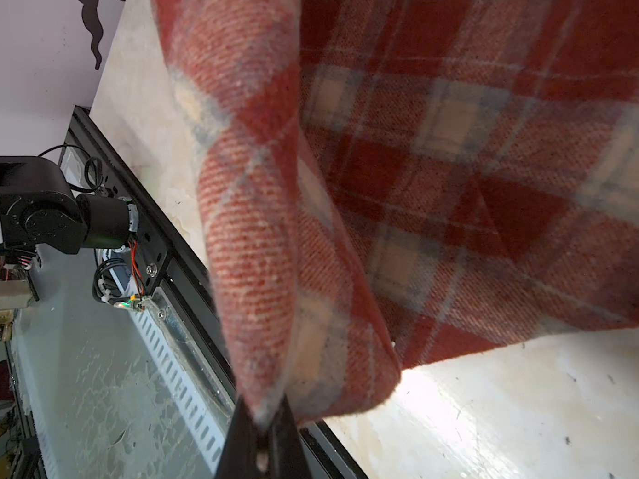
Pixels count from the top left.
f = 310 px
Depth to point 254,457, please. Measure in inches. A rough figure will do. Spell it out.
=> Three inches.
Depth to point 91,83, please. Measure in inches. A rough figure will do. Spell it out.
=> Twenty-one inches.
Depth to point 523,248, please. Measure in inches. A rough figure will do. Spell it out.
=> Seven inches.
Depth to point 71,369, please. Measure in inches. A rough figure will do. Spell it out.
=> Eighteen inches.
Depth to point 44,22, please. Measure in inches. A rough figure will do. Spell it out.
=> Seventeen inches.
Depth to point 33,71, please. Measure in inches. A rough figure will do. Spell it out.
=> Eighteen inches.
From the viewpoint of this shot, is point 53,298 under 30 inches away? (Y/N)
=> Y.
